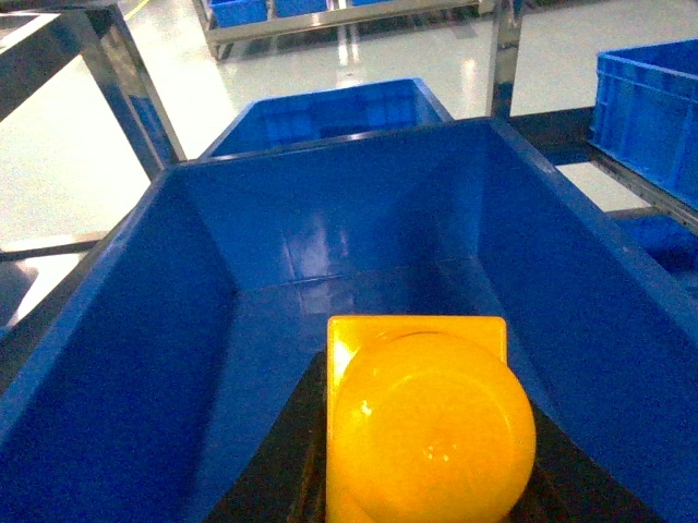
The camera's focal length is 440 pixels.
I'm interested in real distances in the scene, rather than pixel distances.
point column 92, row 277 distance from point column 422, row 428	32.0 centimeters
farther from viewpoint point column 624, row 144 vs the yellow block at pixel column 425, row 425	point column 624, row 144
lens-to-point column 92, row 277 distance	31.3 centimeters
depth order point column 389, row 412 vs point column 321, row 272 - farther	point column 321, row 272
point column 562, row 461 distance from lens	6.3 centimeters
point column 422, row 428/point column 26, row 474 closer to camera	point column 422, row 428
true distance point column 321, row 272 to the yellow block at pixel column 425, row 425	47.8 centimeters
